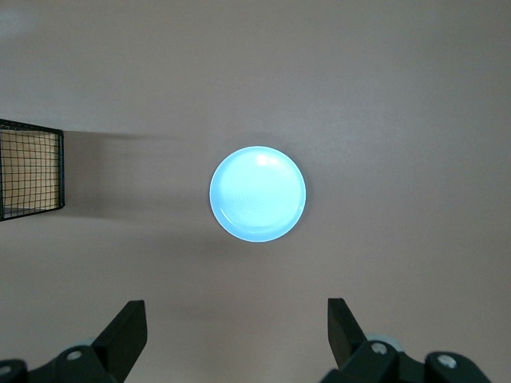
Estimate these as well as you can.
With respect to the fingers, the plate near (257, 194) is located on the right.
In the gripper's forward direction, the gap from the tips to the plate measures 446 millimetres.
